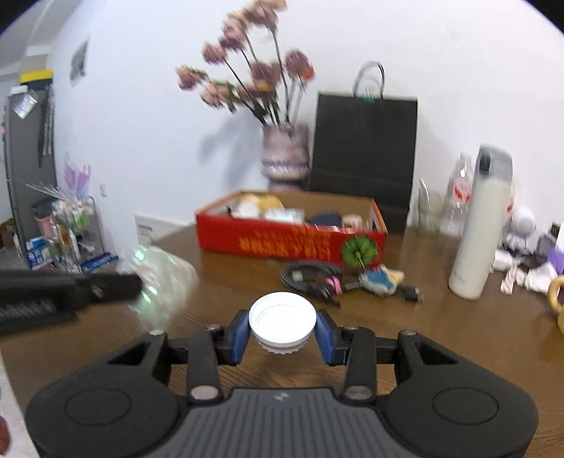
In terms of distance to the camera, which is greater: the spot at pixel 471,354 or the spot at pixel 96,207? spot at pixel 96,207
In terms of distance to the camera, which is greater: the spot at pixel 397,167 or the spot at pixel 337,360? spot at pixel 397,167
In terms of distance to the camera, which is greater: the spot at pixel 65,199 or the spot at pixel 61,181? spot at pixel 61,181
